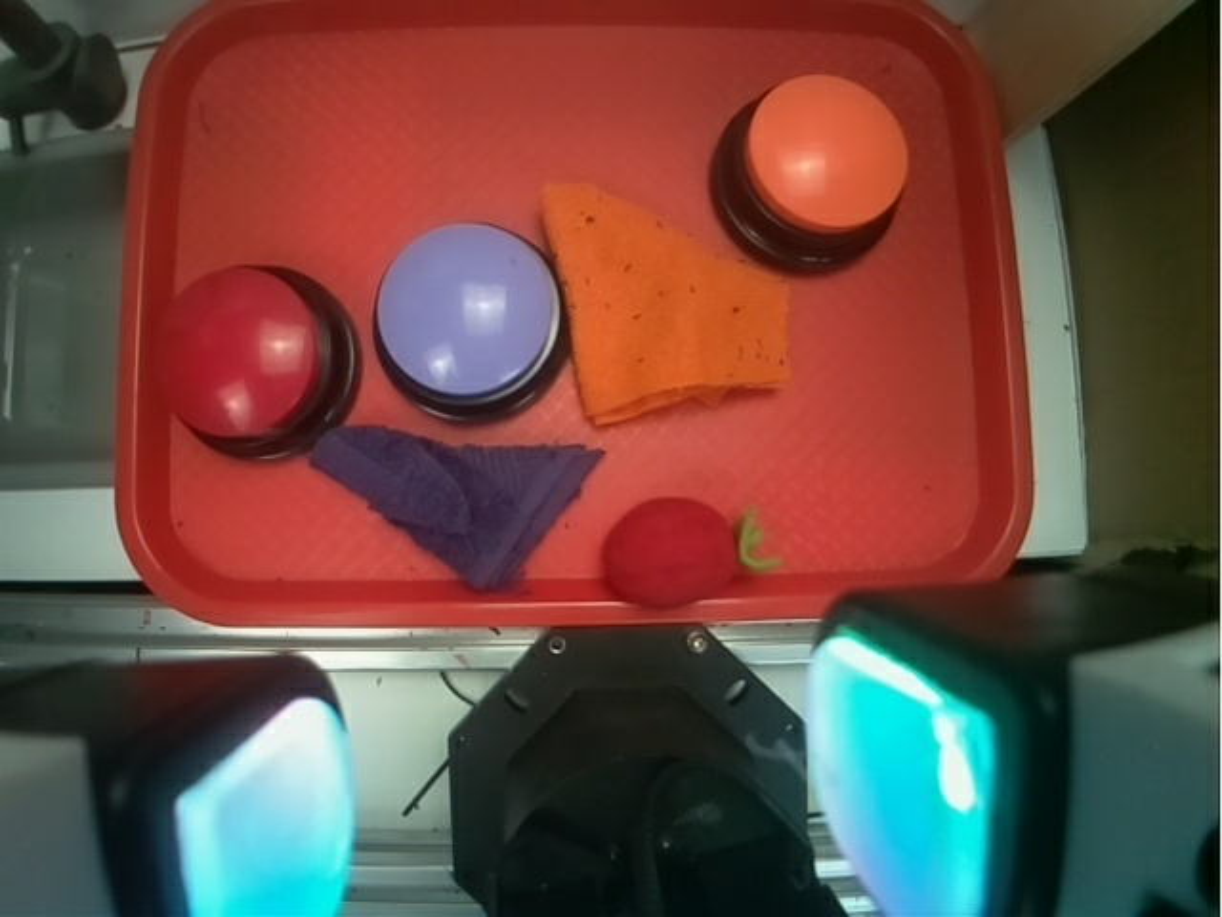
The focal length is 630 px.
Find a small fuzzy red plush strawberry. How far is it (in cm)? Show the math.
Location: (671, 551)
Edges: (602, 553), (737, 553)
Apparent size = 737 - 602 = 135 px
Actual size ≈ 5.4 cm
Depth = focal length × actual size / apparent size = 630 × 5.4 / 135 = 25.2 cm
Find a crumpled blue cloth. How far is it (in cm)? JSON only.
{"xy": [470, 490], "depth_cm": 26.8}
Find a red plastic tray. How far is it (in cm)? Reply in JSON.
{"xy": [573, 79], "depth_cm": 28.9}
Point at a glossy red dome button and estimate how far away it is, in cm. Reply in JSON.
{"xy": [243, 358], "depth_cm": 24.8}
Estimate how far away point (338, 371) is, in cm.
26.9
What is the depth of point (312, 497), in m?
0.28
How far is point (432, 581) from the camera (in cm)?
27.8
